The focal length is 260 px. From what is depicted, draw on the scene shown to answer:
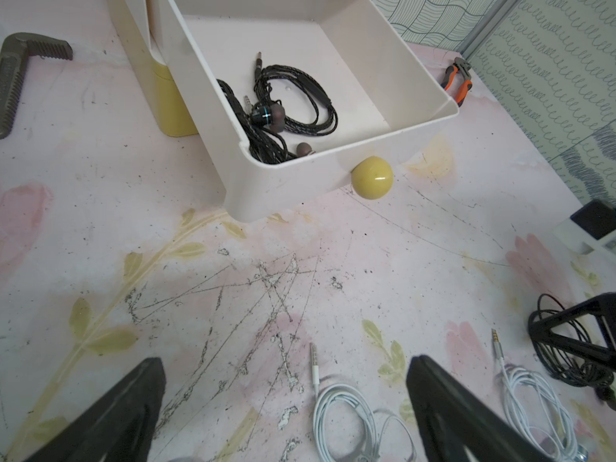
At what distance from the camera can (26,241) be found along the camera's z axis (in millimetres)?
171

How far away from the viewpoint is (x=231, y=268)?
0.223m

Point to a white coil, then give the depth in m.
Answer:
(345, 412), 0.211 m

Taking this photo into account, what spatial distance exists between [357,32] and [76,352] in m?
0.348

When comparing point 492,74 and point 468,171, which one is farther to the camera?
point 492,74

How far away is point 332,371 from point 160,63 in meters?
0.270

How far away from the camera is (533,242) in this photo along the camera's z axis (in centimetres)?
41.6

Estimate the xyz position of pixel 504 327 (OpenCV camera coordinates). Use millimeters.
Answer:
(221, 102, 318)

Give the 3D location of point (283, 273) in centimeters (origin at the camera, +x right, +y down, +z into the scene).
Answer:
(-2.4, 3.6, 24.0)

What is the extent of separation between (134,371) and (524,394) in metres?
0.361

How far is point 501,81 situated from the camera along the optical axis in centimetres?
68.1

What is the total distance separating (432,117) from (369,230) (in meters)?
0.121

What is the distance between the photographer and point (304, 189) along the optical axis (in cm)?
16.7

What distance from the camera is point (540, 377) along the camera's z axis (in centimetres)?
30.4

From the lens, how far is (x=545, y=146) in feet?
2.071

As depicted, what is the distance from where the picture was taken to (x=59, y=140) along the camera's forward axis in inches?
8.25

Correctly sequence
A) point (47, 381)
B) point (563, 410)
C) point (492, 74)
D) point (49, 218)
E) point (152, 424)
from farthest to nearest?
point (492, 74)
point (563, 410)
point (49, 218)
point (47, 381)
point (152, 424)

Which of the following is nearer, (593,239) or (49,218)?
(49,218)
